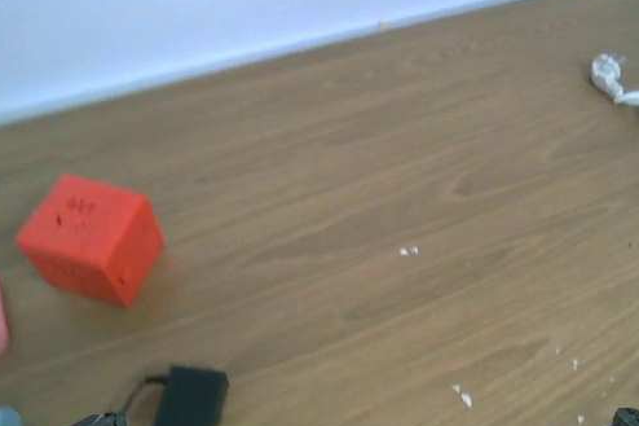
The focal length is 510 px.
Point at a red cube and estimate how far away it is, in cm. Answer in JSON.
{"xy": [93, 242], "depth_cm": 31.0}
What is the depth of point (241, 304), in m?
0.365
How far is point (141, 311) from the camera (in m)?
0.353
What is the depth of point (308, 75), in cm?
50.6
